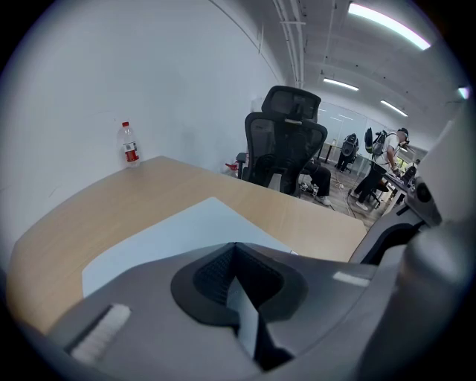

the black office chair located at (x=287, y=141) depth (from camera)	0.645 m.
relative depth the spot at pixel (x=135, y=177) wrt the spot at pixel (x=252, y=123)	-0.234 m.
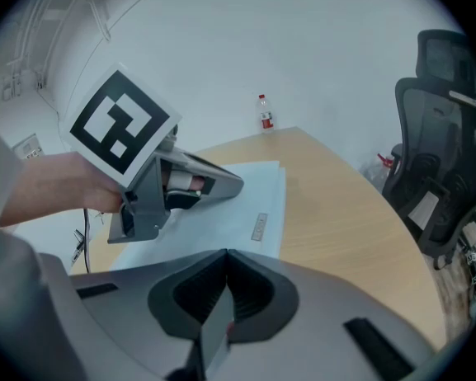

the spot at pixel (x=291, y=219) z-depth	0.221 m.
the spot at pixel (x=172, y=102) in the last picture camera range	0.665 m.
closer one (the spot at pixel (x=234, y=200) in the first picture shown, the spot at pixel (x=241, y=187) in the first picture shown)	The spot at pixel (x=234, y=200) in the first picture shown.
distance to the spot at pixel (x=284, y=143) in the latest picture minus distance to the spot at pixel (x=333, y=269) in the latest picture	0.395 m.
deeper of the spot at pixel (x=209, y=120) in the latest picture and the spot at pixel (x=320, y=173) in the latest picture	The spot at pixel (x=209, y=120) in the latest picture.
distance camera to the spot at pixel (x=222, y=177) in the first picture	0.416 m.
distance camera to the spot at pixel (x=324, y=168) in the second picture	0.306 m.
